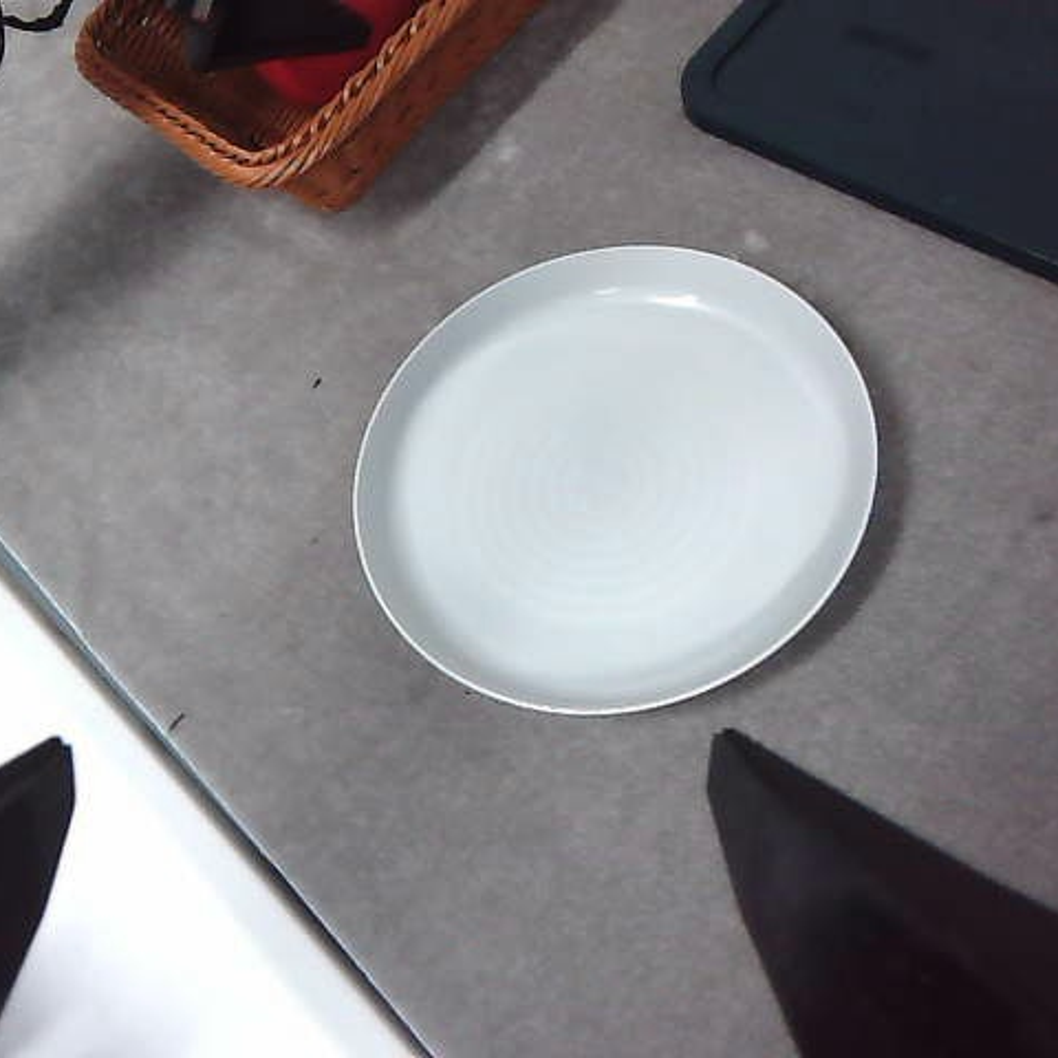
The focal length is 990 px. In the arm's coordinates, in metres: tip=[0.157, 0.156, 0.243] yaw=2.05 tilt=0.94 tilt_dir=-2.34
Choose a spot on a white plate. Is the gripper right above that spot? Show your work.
White plate: at (618, 463)
Spot straight below the gripper: (676, 949)
Gap right in the image ≈ 0.003 m
Gap up in the image ≈ 0.165 m
Image right, in the arm's axes = (cos(yaw), sin(yaw)) = (cos(2.05), sin(2.05)) = (-0.461, 0.887)
Image up, in the arm's axes = (-sin(yaw), cos(yaw)) = (-0.887, -0.461)
Move = gap right × image right + gap up × image up = 0.003 × (-0.461, 0.887) + 0.165 × (-0.887, -0.461) = (-0.148, -0.073) m
Goal = tip + move = (0.157, 0.156) + (-0.148, -0.073) = (0.009, 0.083) m
Length of the move = √((-0.148)² + (-0.073)²) = 0.165 m
Lined up (within 0.02 m)? 0.165 ≥ 0.02, so no
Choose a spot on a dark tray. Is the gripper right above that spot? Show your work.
Dark tray: at (935, 109)
Spot straight below the gripper: (676, 949)
Gap right in the image ≈ 0.135 m
Gap up in the image ≈ 0.288 m
Image right, in the arm's axes = (cos(yaw), sin(yaw)) = (cos(2.05), sin(2.05)) = (-0.461, 0.887)
Image up, in the arm's axes = (-sin(yaw), cos(yaw)) = (-0.887, -0.461)
Move = gap right × image right + gap up × image up = 0.135 × (-0.461, 0.887) + 0.288 × (-0.887, -0.461) = (-0.318, -0.013) m
Goal = tip + move = (0.157, 0.156) + (-0.318, -0.013) = (-0.161, 0.143) m
Length of the move = √((-0.318)² + (-0.013)²) = 0.318 m
Lined up (within 0.02 m)? 0.318 ≥ 0.02, so no
